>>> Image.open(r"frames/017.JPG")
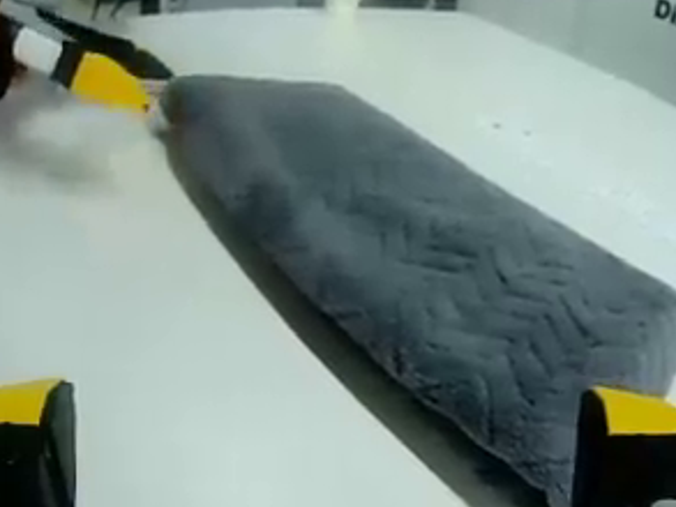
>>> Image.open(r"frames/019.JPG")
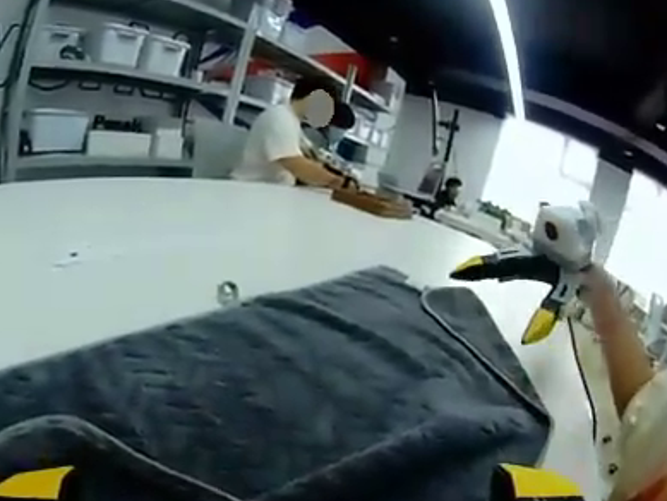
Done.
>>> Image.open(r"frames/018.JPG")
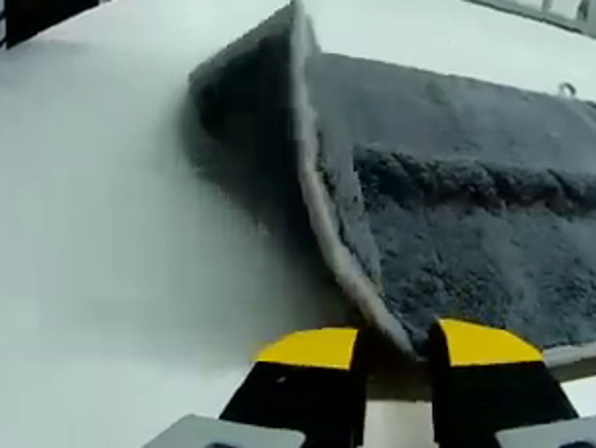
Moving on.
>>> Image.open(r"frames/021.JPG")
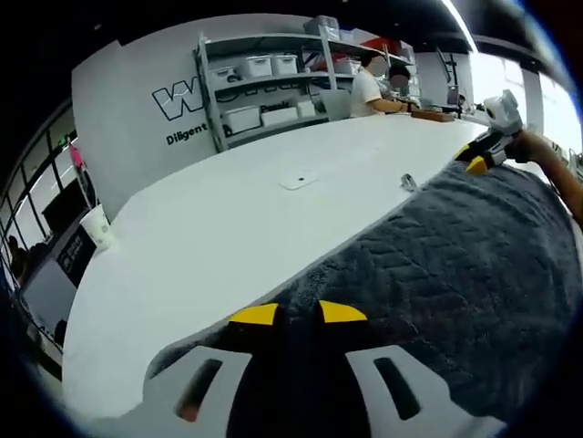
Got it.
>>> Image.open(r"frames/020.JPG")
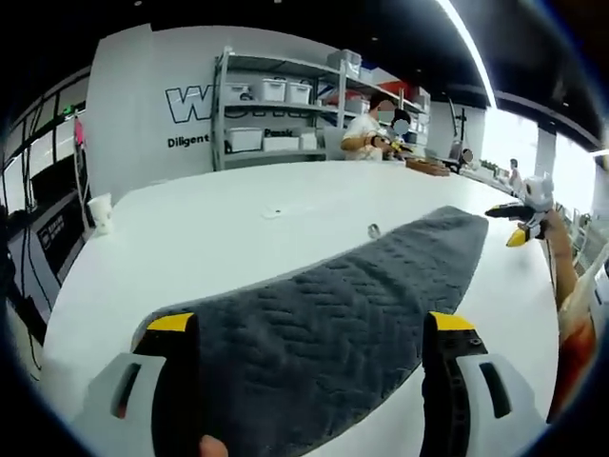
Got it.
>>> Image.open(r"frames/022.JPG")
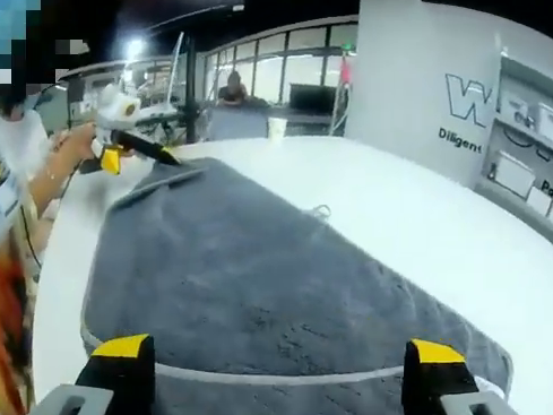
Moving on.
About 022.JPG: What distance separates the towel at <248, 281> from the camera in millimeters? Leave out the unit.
225
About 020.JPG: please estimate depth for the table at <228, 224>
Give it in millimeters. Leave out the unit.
366
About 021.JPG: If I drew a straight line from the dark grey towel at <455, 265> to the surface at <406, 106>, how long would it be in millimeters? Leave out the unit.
1538
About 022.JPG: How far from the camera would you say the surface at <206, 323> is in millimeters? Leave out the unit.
173
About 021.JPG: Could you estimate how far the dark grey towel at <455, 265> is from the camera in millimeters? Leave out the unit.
109
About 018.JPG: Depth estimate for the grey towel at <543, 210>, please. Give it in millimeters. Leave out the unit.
193
